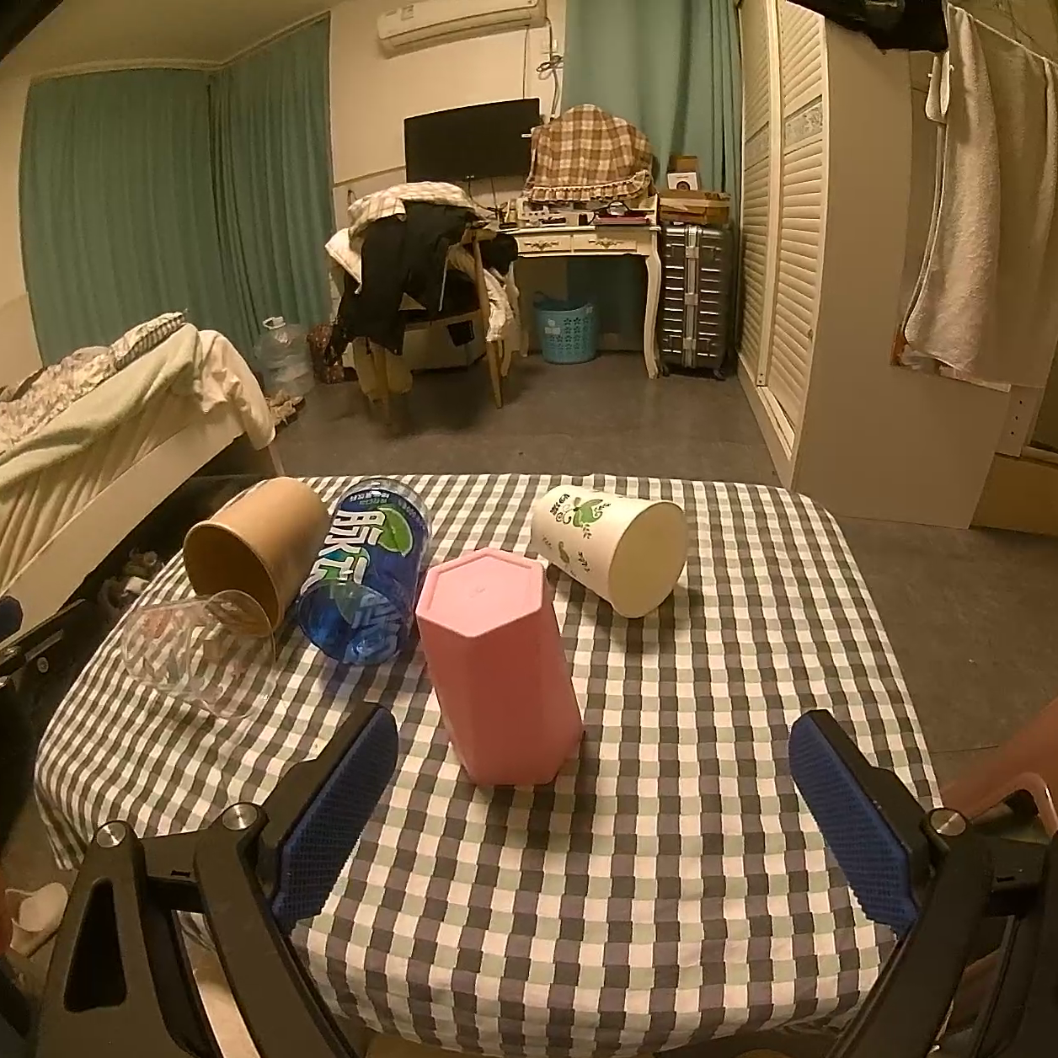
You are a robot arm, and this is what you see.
100 mm wide hole, the pink hexagonal cup pass or not
Format: JSON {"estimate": true}
Which has the larger distance to the camera, the blue bottle or the pink hexagonal cup? Format: JSON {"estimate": "blue bottle"}
